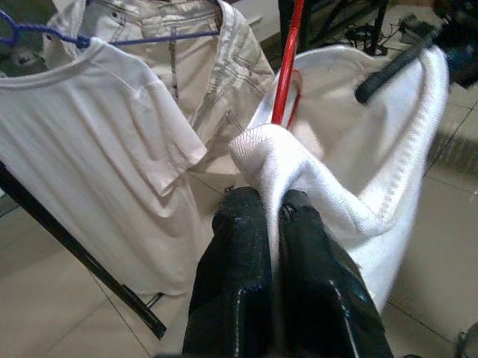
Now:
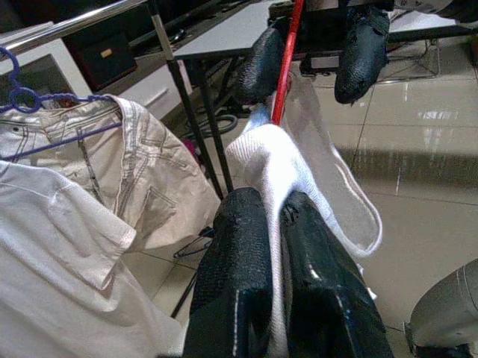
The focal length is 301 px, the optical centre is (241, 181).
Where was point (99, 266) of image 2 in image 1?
[164, 173]
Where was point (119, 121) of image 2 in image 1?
[215, 29]
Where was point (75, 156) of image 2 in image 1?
[162, 59]
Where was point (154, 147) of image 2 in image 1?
[245, 68]
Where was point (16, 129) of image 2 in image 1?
[115, 15]
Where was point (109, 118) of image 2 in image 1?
[206, 24]
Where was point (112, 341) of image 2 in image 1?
[158, 245]
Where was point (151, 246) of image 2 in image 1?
[212, 171]
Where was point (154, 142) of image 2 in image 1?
[245, 63]
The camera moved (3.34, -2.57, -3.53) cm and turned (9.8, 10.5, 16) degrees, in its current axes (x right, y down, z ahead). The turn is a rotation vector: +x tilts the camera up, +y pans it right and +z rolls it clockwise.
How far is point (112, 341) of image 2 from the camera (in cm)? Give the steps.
In image 1: (158, 245)
Lens distortion: small
Without the rotation = (158, 245) rotated by (-9.8, -10.5, -16) degrees = (120, 339)
Parallax in x = 120 − 112 = 8 px, too small to triangulate
Estimated depth ≈ 61.6 cm
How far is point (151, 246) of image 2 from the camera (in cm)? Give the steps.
In image 1: (212, 171)
Lens distortion: small
Without the rotation = (212, 171) rotated by (-9.8, -10.5, -16) degrees = (160, 240)
Parallax in x = 160 − 151 = 9 px, too small to triangulate
Estimated depth ≈ 72.4 cm
